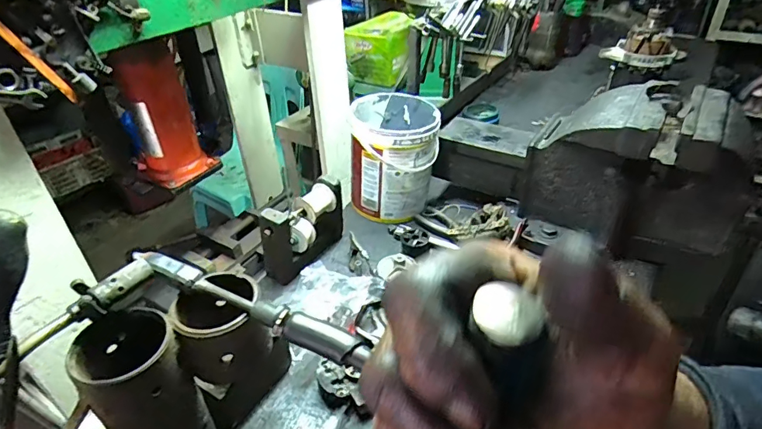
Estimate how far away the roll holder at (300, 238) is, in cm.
81.1
